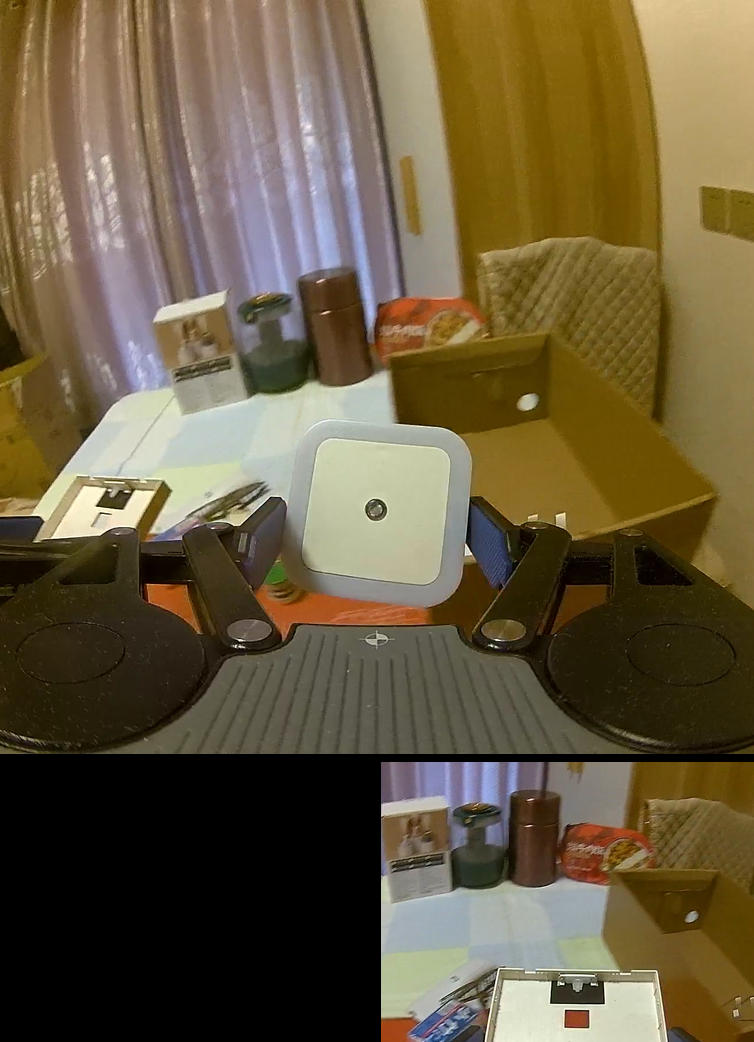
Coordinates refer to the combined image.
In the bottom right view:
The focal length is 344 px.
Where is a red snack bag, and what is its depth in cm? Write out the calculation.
Location: (604, 853)
Endpoints: (560, 848), (654, 862)
Apparent size = √((654 − 560)² + (862 − 848)²) = 95 px
Physical size ≈ 21.4 cm
Depth = focal length × physical size / apparent size = 344 × 21.4 / 95 = 77.5 cm
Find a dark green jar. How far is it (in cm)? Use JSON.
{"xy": [477, 850], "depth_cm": 66.2}
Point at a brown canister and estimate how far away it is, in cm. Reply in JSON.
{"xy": [535, 837], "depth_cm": 67.6}
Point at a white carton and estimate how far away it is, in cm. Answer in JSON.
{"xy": [418, 850], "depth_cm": 59.1}
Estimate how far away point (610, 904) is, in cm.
54.1
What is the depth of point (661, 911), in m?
0.594
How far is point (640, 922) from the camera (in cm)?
44.4
